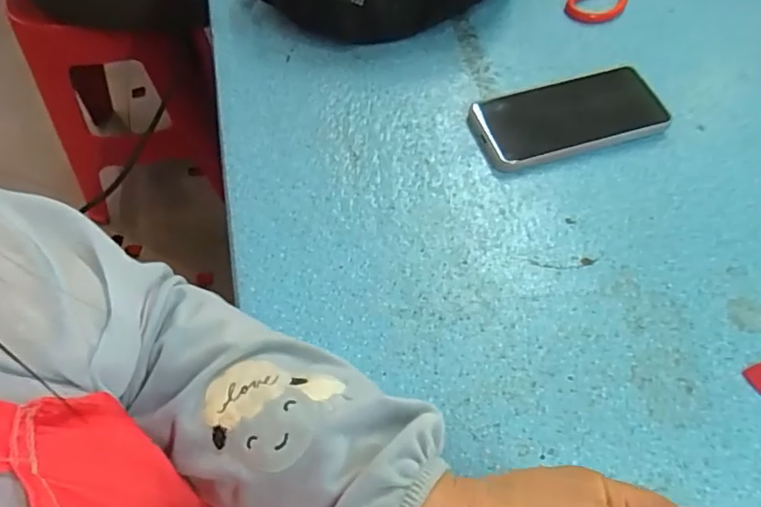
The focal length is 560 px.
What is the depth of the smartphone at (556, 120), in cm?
50.1
